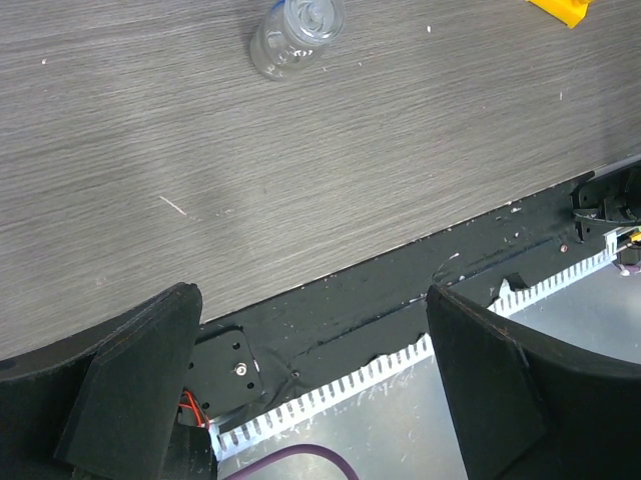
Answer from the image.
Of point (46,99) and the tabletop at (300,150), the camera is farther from the tabletop at (300,150).
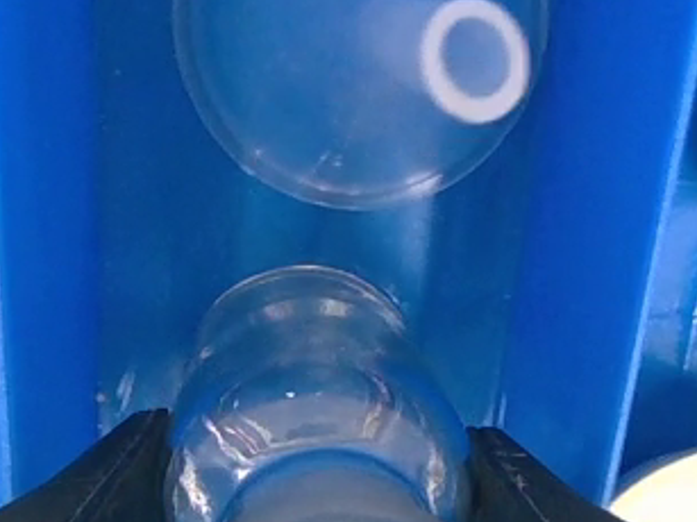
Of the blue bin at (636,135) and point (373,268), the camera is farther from point (373,268).
